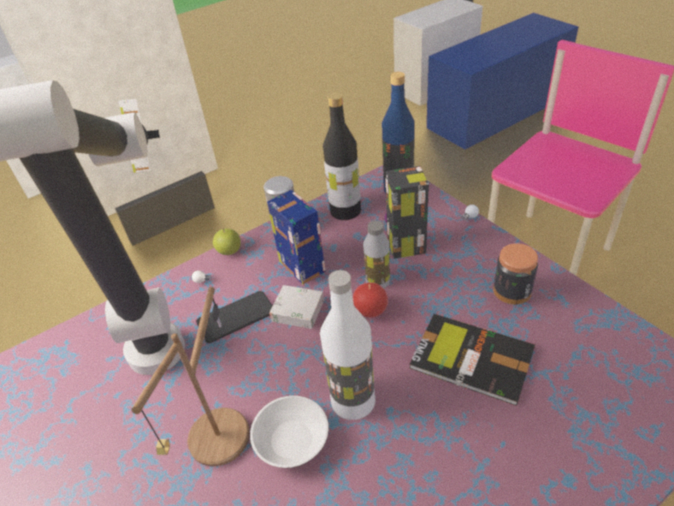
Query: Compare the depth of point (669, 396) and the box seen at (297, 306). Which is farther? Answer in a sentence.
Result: Of the pair point (669, 396) and the box seen at (297, 306), the one farther out is the box seen at (297, 306).
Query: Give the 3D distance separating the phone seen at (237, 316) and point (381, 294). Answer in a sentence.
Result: The phone seen at (237, 316) and point (381, 294) sit about 294mm from each other.
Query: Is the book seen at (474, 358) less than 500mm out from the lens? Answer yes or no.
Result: No
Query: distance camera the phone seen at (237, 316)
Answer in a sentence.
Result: The estimated depth of the phone seen at (237, 316) from the camera is 1116mm.
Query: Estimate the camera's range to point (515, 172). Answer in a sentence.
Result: The estimated depth of point (515, 172) from the camera is 2195mm.
